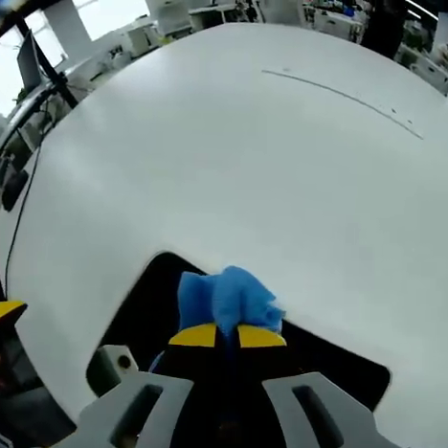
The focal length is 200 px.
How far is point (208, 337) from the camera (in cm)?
9.1
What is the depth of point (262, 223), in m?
0.163
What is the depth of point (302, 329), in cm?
12.1
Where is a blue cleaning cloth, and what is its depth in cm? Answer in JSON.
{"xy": [228, 299], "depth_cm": 11.0}
